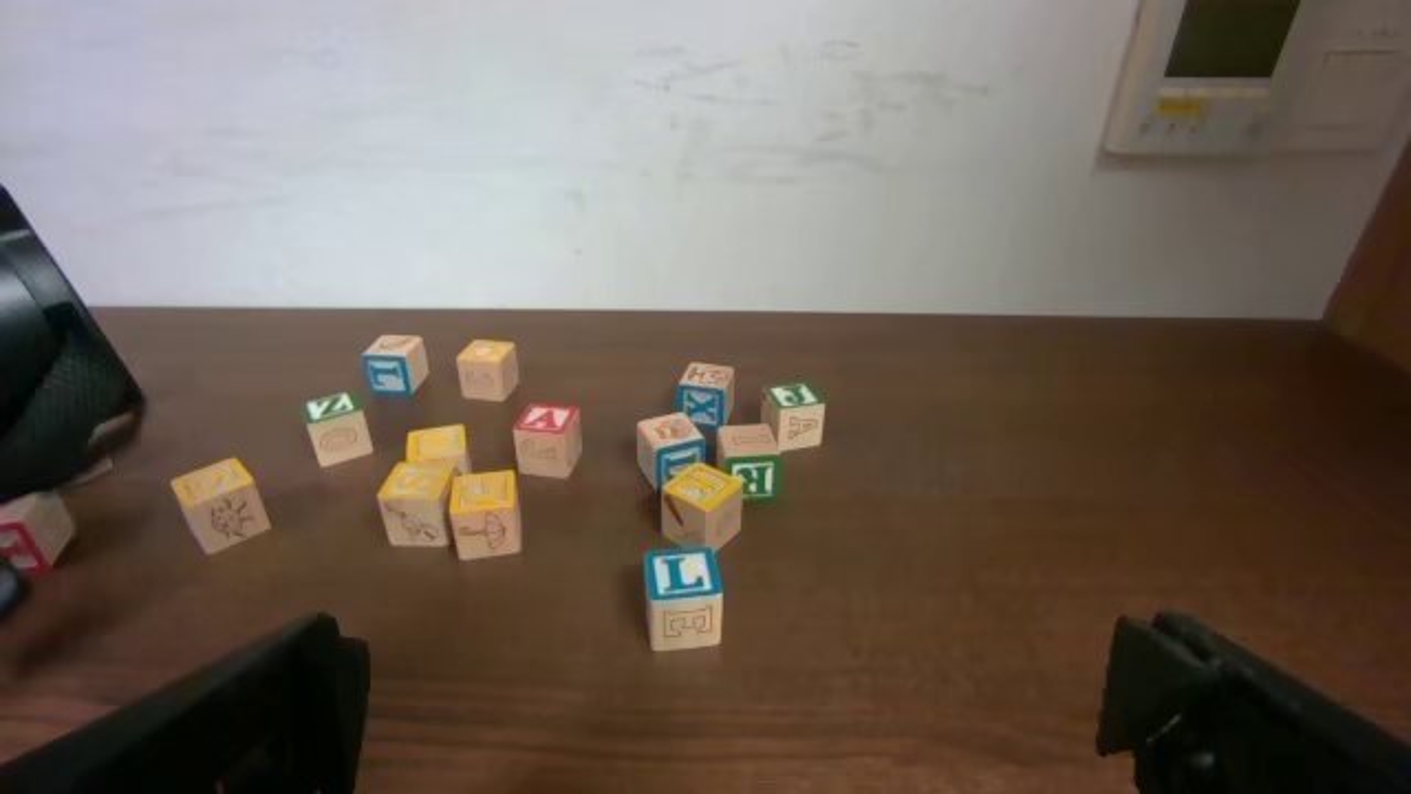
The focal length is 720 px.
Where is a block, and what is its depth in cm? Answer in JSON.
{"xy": [223, 508], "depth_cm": 35.2}
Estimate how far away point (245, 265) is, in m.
0.610
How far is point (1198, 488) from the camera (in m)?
0.415
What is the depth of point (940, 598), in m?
0.335
